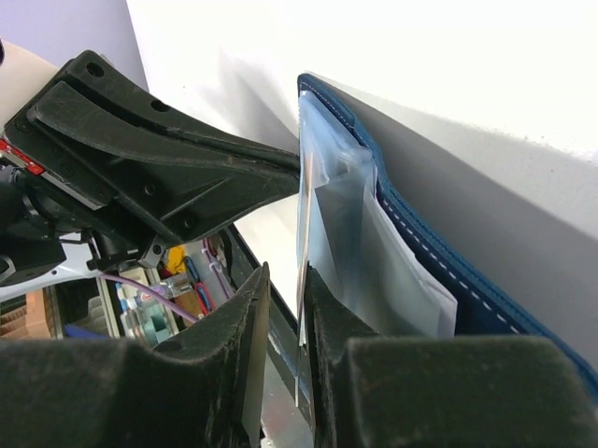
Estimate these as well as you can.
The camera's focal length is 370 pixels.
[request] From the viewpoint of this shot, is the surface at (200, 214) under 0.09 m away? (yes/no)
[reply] No.
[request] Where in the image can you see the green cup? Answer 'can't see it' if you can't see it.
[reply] can't see it
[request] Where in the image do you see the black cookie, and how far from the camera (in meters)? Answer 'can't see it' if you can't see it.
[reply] can't see it
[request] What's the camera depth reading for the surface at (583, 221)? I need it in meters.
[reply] Approx. 0.084 m.
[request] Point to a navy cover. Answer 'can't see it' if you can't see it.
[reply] (439, 252)
